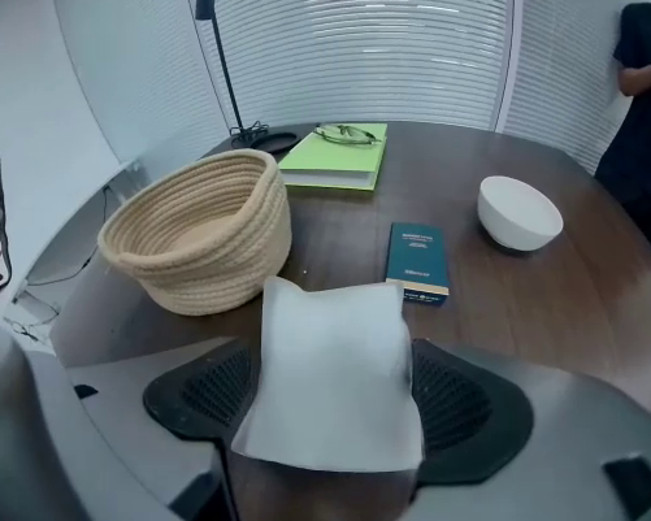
Operator: How far is it from the point at column 194, row 122 over to the point at column 354, row 113 (millimetres)?
Robot: 722 mm
Operator: What's the camera-distance offset of the point at column 347, row 90 beyond the point at column 447, row 246 (millimetres)?
Robot: 313 mm
Operator: does the camera sit more than 400 mm from the point at column 190, row 148
Write 1 for yes and 0 for no.
Robot: 1
Operator: What distance is the point at column 322, row 72 from the camera at (millimetres)?
Robot: 464 mm
